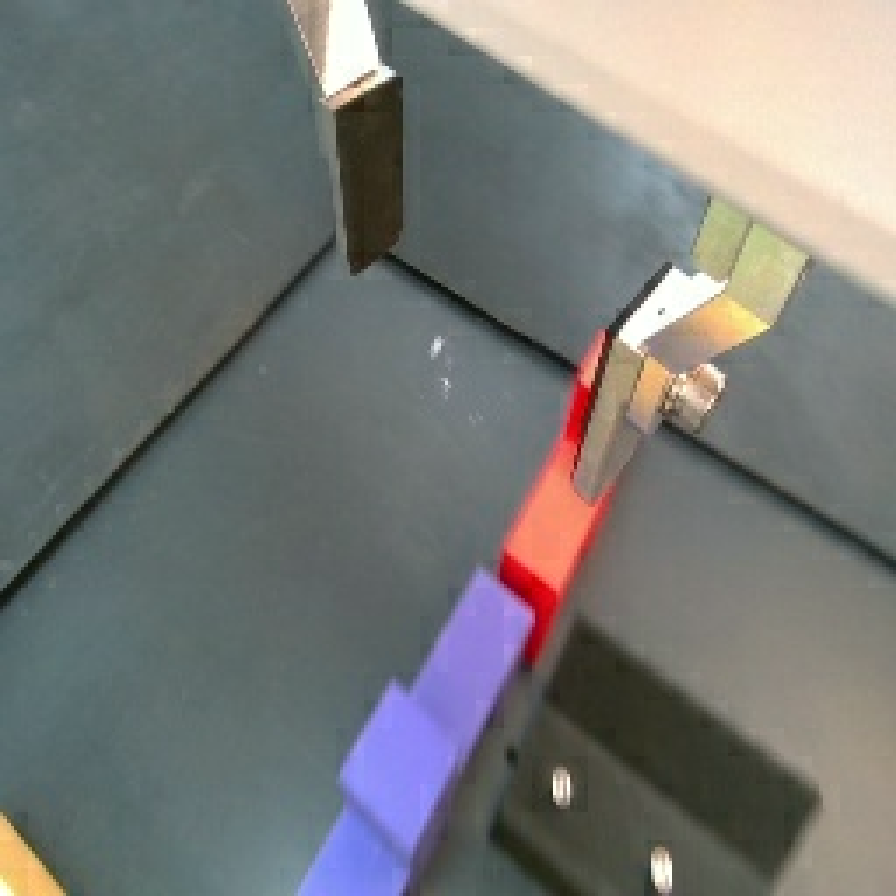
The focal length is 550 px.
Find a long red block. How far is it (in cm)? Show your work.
Location: (544, 551)
Opposite edges: (536, 486), (604, 515)
Apparent size = sqrt((604 - 536)**2 + (515 - 486)**2) = 74 px
Actual size ~ 3.6 cm
Depth = focal length * actual size / apparent size = 550 * 3.6 / 74 = 26.8 cm
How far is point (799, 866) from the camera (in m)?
0.26
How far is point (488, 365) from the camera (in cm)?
40.2
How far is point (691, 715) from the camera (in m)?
0.26
